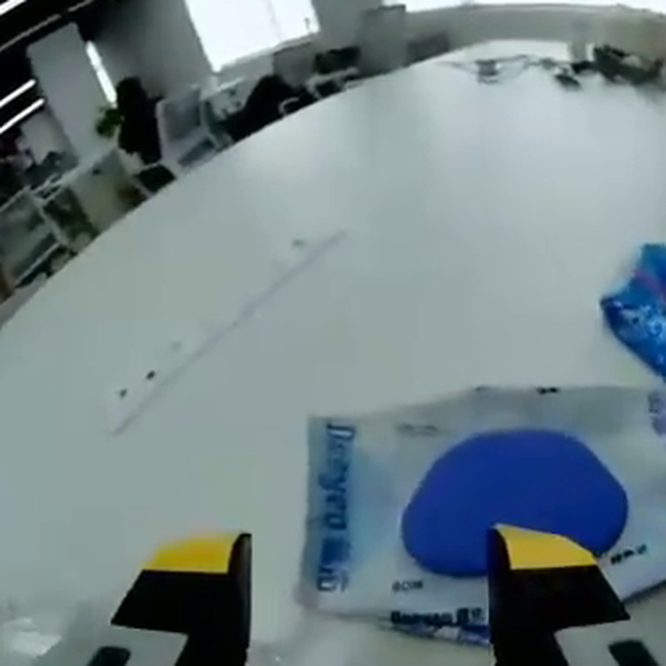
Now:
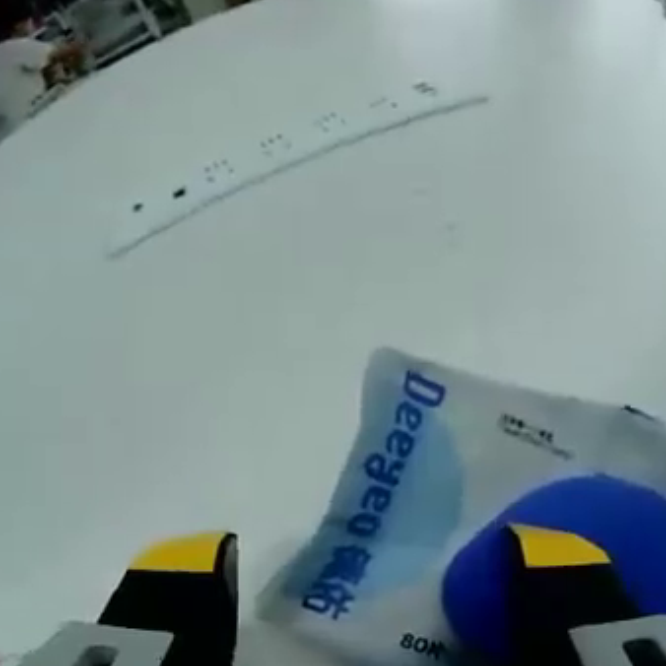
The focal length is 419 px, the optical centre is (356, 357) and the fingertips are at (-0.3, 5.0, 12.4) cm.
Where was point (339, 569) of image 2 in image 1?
[332, 556]
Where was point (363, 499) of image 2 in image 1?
[327, 503]
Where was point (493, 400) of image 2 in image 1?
[387, 421]
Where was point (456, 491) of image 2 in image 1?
[386, 482]
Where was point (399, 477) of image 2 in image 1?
[345, 486]
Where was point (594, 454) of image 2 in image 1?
[468, 424]
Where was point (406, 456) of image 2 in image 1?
[345, 471]
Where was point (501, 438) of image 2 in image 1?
[402, 440]
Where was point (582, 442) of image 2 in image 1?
[457, 420]
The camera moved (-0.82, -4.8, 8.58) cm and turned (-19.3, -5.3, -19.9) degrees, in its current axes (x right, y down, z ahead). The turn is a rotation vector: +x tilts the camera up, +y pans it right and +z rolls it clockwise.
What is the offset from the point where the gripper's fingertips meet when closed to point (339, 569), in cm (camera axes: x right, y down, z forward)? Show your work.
Match in image 1: (332, 556)
Lens distortion: significant, but it mostly cancels in the depth
Without the rotation = (332, 556) rotated by (19.3, 5.3, 19.9) degrees = (334, 392)
Parallax in y = 392 - 569 = -177 px
Pixels from centre = 392 - 357 = 35 px
Depth = (focal length × move down - pixels from centre × move ahead) / parallax = (419 × (-4.8) - 35 × 8.58) / (-177) = (-2011.2 - 300.3) / (-177) = -2311.5 / (-177) = 13.1 cm
Right of the camera ≈ -0.6 cm
Down from the camera ≈ 7.3 cm
Offset = (right, down, depth) - fingertips = (-0.6, 7.3, 13.1) - (-0.3, 5.0, 12.4) = (-0.3, 2.3, 0.7) cm
Would the fingertips close on that exact spot? no
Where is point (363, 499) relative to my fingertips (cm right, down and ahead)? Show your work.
Match in image 1: (327, 503)
Lens distortion: small
Without the rotation = (327, 503) rotated by (19.3, 5.3, 19.9) degrees = (344, 348)
Parallax in y = 348 - 499 = -151 px
Pixels from centre = 348 - 357 = -9 px
Depth = (focal length × move down - pixels from centre × move ahead) / parallax = (419 × (-4.8) - (-9) × 8.58) / (-151) = (-2011.2 - (-77.22)) / (-151) = -1933.98 / (-151) = 12.8 cm
Right of the camera ≈ 0.2 cm
Down from the camera ≈ 4.5 cm
Offset = (right, down, depth) - fingertips = (0.2, 4.5, 12.8) - (-0.3, 5.0, 12.4) = (0.5, -0.5, 0.4) cm
Would the fingertips close on that exact spot? yes
